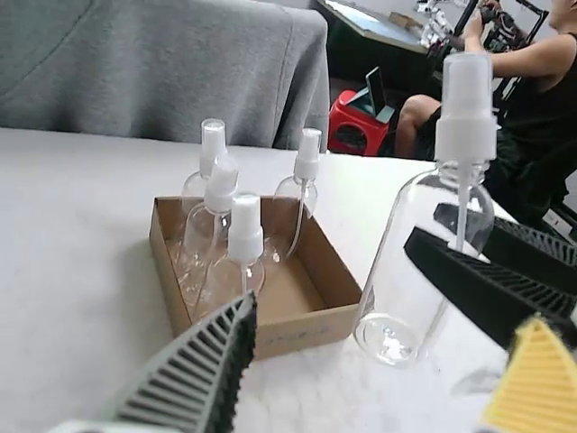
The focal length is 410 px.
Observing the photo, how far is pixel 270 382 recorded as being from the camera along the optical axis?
323 millimetres

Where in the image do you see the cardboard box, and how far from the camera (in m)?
(166, 262), 0.338 m

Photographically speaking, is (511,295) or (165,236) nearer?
(511,295)

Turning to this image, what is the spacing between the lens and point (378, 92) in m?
1.863

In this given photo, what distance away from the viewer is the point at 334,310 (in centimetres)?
33.5

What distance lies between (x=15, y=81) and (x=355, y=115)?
1427 mm

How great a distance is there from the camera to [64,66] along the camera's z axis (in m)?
0.457

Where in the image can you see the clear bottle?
(407, 199)

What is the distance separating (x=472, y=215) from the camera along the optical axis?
0.159 meters

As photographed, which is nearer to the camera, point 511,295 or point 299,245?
point 511,295

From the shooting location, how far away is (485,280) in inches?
5.37

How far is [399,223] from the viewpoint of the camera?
0.562 ft

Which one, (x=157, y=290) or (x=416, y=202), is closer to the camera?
(x=416, y=202)

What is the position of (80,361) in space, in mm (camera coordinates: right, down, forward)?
(-150, 103, 293)

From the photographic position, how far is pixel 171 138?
565 mm

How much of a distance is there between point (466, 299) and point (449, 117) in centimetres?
7.3

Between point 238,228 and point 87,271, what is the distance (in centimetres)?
17.6

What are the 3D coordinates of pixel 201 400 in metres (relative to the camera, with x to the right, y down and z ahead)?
(-0.018, 0.036, 0.082)

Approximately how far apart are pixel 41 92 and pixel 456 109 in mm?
479
